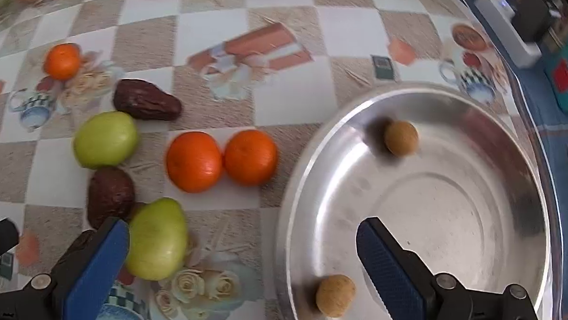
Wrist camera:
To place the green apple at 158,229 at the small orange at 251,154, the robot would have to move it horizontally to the right in the image.
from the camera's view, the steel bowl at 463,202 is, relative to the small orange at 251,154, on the right.
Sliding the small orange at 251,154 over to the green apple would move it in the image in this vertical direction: down.
